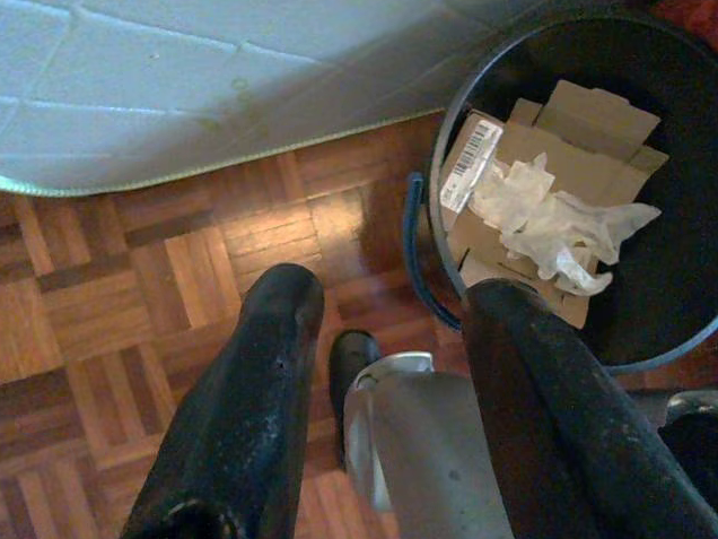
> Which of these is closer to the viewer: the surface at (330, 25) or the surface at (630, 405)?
the surface at (630, 405)
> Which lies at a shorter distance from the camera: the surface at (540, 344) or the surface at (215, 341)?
the surface at (540, 344)
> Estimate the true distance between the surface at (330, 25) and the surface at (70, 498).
approx. 65.7 cm
